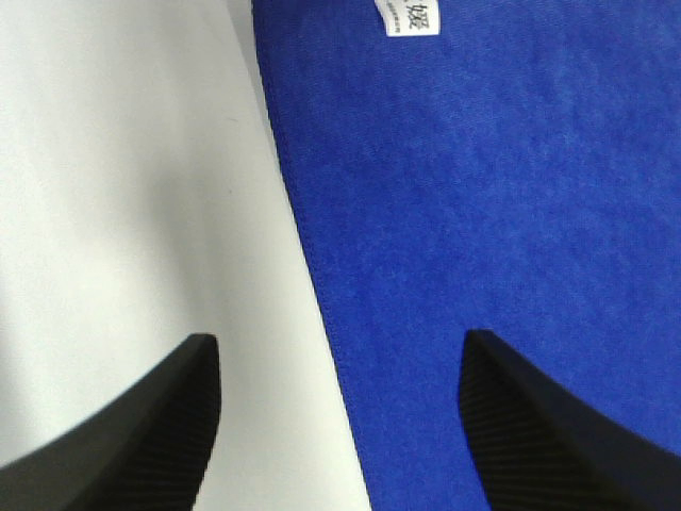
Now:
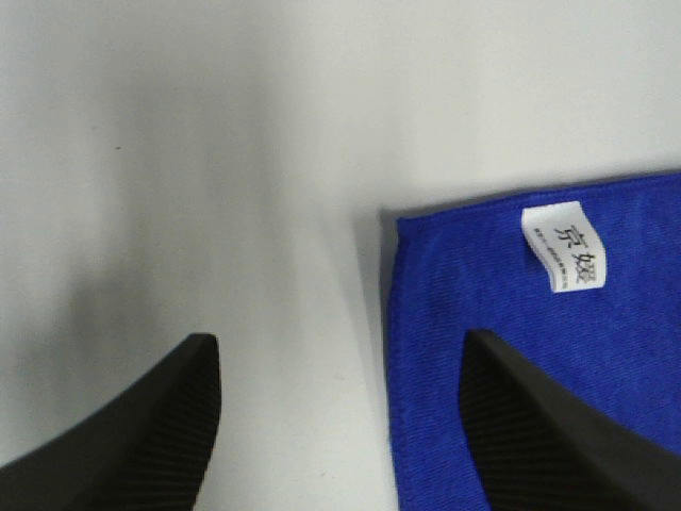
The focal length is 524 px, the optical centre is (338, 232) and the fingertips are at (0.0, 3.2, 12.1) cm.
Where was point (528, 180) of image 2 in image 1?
out of view
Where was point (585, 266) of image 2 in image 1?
[418, 15]
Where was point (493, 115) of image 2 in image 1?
out of view
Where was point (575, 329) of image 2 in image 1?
[430, 80]
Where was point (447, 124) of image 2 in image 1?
out of view
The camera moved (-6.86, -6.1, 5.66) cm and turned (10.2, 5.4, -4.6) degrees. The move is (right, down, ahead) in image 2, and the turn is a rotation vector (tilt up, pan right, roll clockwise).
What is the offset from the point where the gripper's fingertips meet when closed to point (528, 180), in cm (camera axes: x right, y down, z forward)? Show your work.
Match in image 1: out of view, so can't triangulate
Depth by eye ≈ 19.8 cm
Right of the camera = (x - centre x) × depth / focal length = (528 - 338) × 19.8 / 524 = 7.2 cm
Down from the camera = (y - centre y) × depth / focal length = (180 - 232) × 19.8 / 524 = -2.0 cm
From the fingertips = (right, down, depth) - fingertips = (7.2, -2.0, 19.8) - (0.0, 3.2, 12.1) = (7.2, -5.2, 7.7) cm
Between the fingers? no
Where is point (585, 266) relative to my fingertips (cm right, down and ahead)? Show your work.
Match in image 1: (418, 15)
Lens distortion: small
Corrected for the turn = (418, 15) rotated by (-10.2, -5.4, 4.6) degrees = (377, 124)
Disparity in x = 377 - 585 = -208 px
Pixels from centre = 377 - 338 = 39 px
Depth = (focal length × move right - pixels from centre × move ahead) / disparity = (524 × (-6.86) - 39 × 5.66) / (-208) = (-3594.64 - 220.74) / (-208) = -3815.38 / (-208) = 18.3 cm
Right of the camera = (x - centre x) × depth / focal length = (585 - 338) × 18.3 / 524 = 8.6 cm
Down from the camera = (y - centre y) × depth / focal length = (266 - 232) × 18.3 / 524 = 1.2 cm
From the fingertips = (right, down, depth) - fingertips = (8.6, 1.2, 18.3) - (0.0, 3.2, 12.1) = (8.6, -2.0, 6.2) cm
Between the fingers? no
